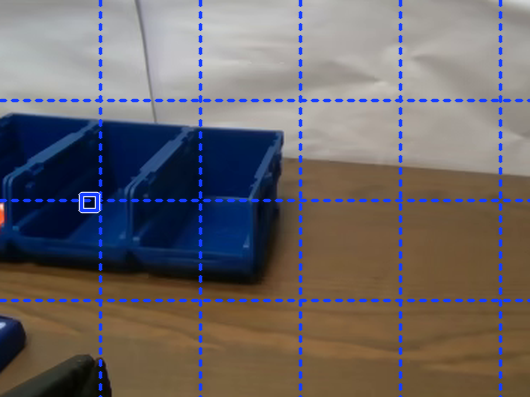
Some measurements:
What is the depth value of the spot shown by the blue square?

18.1 inches

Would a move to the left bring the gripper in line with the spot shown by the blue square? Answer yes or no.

yes

